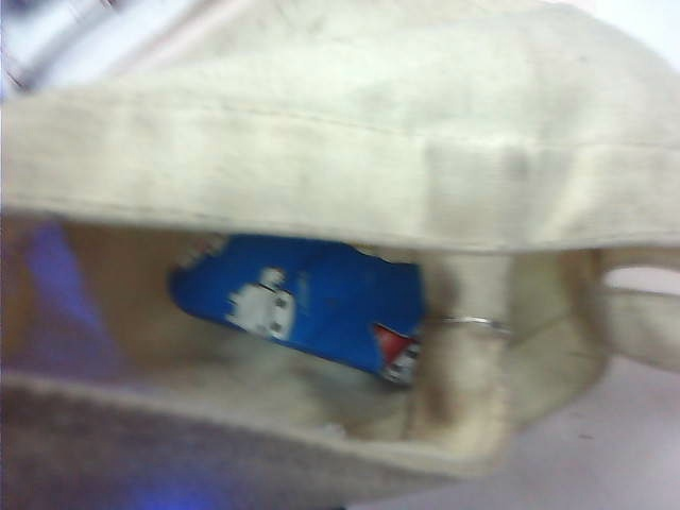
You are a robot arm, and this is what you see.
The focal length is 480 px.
depth from camera for the surface at 621,373
Report lengths in mm. Answer in JSON.
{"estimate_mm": 190}

ok so the surface at 464,490 and the surface at 158,47, which one is further away from the camera in this shot
Answer in JSON.
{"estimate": "surface at 158,47"}

depth from camera for the surface at 521,434
Report lengths in mm. Answer in JSON.
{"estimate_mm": 189}

how far the surface at 621,373 from the surface at 521,434
Report lengths in mm. Answer in JSON.
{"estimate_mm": 46}

From the camera's point of view, which is nearer: the surface at 640,34 or the surface at 634,401? Answer in JSON.
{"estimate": "surface at 634,401"}

Say the depth of the surface at 531,447. Report lengths in mm. Answer in JSON.
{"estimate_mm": 186}

Length of the straight line joining the surface at 464,490 and the surface at 531,447? Report lengths in mm. Answer in JSON.
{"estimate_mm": 30}

